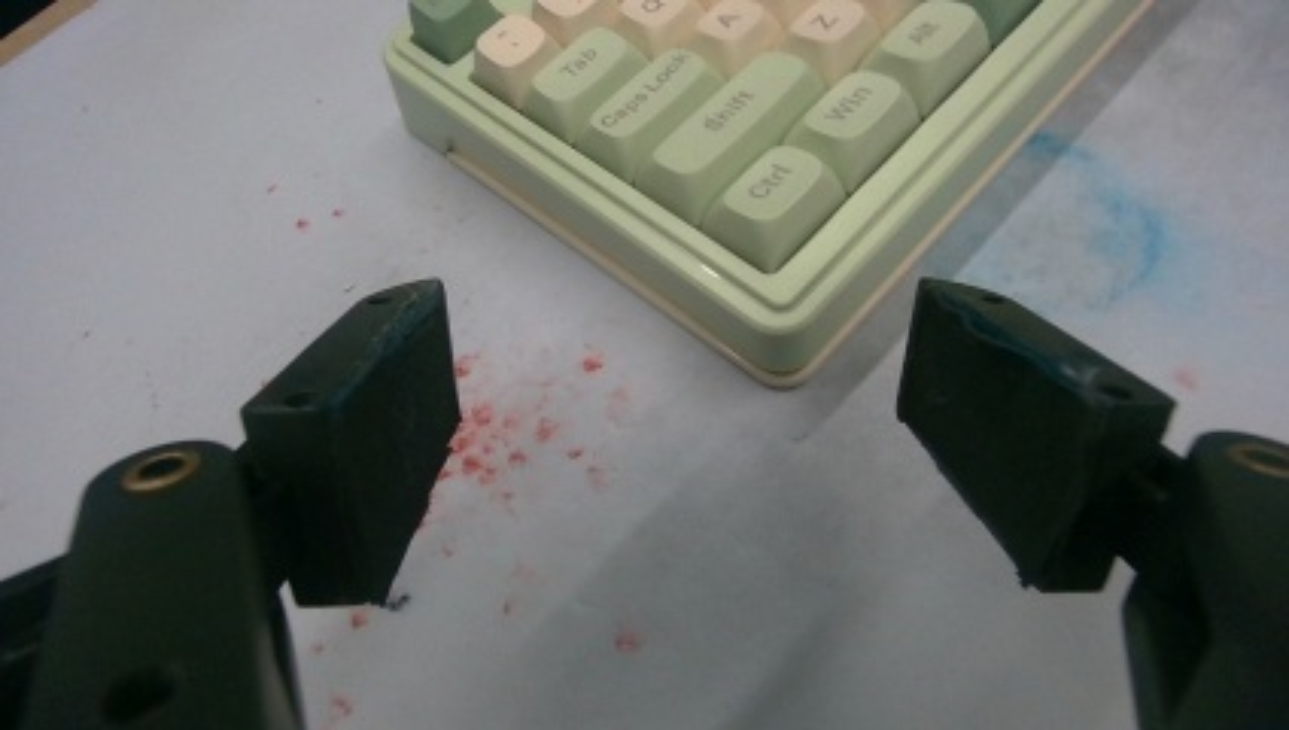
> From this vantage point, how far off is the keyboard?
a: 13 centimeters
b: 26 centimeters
a: 13 centimeters
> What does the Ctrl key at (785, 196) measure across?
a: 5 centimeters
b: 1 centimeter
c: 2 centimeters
c: 2 centimeters
